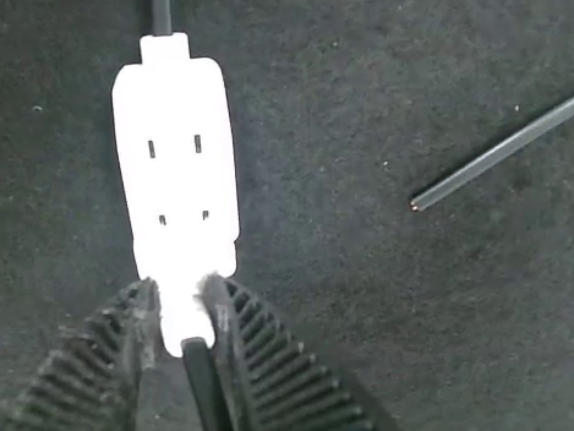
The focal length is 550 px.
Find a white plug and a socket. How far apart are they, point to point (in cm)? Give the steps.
White plug: at (187, 326), depth ≈ 13.0 cm
Socket: at (175, 157), depth ≈ 14.2 cm
Difference across the image ≈ 4.1 cm
Depth difference = 14.2 - 13.0 = 1.2 cm
Total distance = √(difference across the image² + depth difference²) = √(4.1² + 1.2²) = 4.3 cm
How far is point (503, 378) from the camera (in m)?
0.198
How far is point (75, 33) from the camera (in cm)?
14.6
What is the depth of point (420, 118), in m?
0.157
